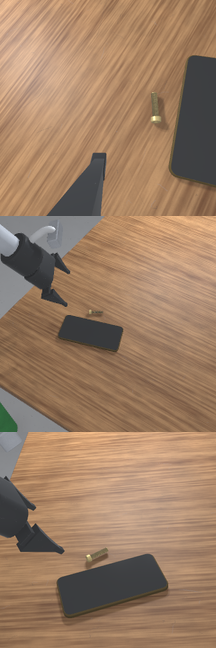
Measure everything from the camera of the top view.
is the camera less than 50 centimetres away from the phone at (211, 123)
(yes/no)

Yes.

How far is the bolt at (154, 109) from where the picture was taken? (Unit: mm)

231 millimetres.

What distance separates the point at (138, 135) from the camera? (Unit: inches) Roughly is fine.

9 inches.

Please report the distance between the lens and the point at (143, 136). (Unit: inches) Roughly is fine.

9 inches.

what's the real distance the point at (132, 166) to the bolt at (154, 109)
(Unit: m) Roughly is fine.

0.07 metres.

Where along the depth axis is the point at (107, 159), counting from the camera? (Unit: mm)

231 millimetres.

